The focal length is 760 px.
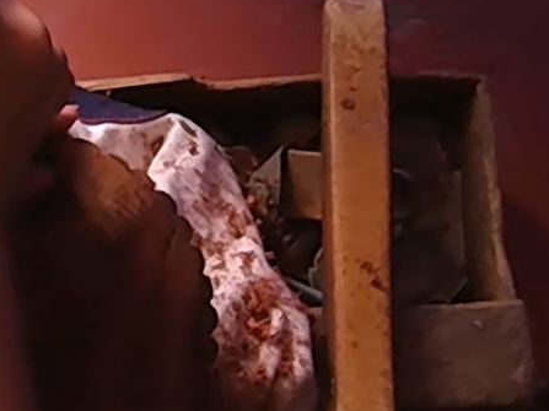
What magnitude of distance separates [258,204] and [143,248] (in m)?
0.175

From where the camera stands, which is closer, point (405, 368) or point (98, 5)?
point (405, 368)

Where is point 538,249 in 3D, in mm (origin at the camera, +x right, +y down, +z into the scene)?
(272, 45, 840)

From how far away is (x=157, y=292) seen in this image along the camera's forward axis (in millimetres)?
329

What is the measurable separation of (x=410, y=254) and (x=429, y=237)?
0.020 meters

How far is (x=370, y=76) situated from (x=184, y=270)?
21.3 centimetres

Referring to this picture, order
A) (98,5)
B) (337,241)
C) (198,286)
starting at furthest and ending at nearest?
1. (98,5)
2. (337,241)
3. (198,286)

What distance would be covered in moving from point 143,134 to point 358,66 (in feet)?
0.473

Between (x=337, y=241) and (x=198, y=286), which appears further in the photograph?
(x=337, y=241)

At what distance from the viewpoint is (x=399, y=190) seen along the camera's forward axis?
0.535m

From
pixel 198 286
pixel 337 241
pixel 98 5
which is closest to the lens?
pixel 198 286

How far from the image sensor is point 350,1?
513mm

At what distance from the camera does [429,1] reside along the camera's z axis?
0.684 m

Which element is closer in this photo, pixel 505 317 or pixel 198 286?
pixel 198 286

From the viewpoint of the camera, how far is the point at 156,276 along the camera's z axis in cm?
33.1

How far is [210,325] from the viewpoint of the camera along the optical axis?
1.109ft

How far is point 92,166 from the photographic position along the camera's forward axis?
33.1 cm

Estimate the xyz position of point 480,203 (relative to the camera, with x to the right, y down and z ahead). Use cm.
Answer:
(13.4, -0.2, 52.6)

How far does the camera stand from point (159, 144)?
1.609ft

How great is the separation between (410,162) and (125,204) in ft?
0.861

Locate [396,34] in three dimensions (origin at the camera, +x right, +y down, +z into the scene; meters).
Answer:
(0.103, -0.148, 0.672)

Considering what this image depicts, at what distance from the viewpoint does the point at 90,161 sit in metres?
0.330

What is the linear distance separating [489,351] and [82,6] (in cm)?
40.8
